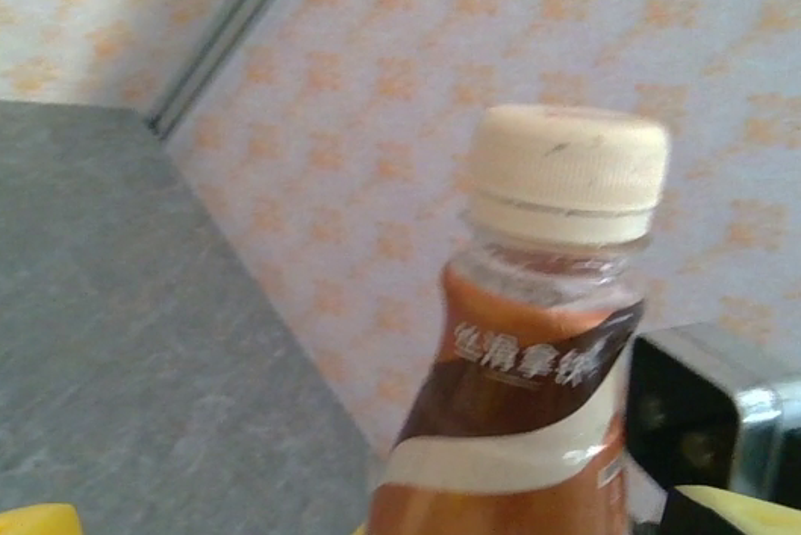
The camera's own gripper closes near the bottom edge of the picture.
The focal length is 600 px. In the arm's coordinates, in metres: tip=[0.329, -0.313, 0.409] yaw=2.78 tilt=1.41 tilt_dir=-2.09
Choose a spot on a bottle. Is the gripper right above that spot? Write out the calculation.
Bottle: at (520, 447)
Where the gripper would land: below the picture
Error right in the picture: about 0.019 m
Error up in the picture: about 0.014 m
Picture right, in the arm's axes = (cos(yaw), sin(yaw)) = (cos(2.78), sin(2.78)) = (-0.935, 0.354)
Picture up, in the arm's axes = (-sin(yaw), cos(yaw)) = (-0.354, -0.935)
Move = error right * picture right + error up * picture up = 0.019 * (-0.935, 0.354) + 0.014 * (-0.354, -0.935) = (-0.023, -0.006) m
Target = tip + move = (0.329, -0.313) + (-0.023, -0.006) = (0.306, -0.319) m
Length of the move = sqrt((-0.023)^2 + (-0.006)^2) = 0.024 m
Lined up (within 0.02 m)? 0.024 >= 0.02, so no
